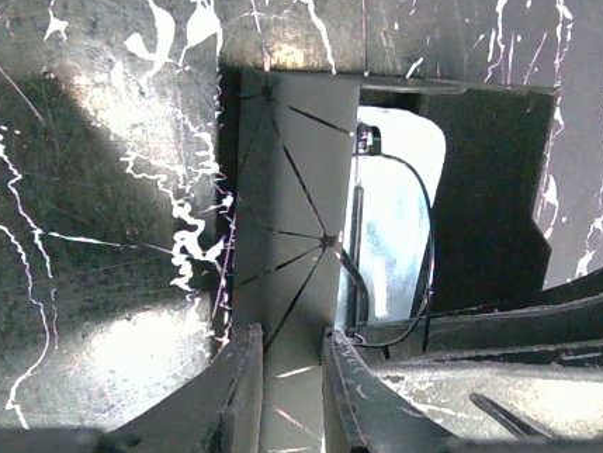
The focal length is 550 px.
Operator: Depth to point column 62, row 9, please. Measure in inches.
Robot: Approximately 4.8 inches.
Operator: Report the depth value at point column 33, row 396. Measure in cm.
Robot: That's 14.2 centimeters.
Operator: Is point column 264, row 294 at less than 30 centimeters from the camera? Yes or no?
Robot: yes
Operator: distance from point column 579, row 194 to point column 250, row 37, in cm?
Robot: It comes to 17.1 centimeters.
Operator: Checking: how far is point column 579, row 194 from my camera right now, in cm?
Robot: Roughly 24.3 centimeters from the viewpoint.
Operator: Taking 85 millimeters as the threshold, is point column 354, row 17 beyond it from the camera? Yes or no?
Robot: yes
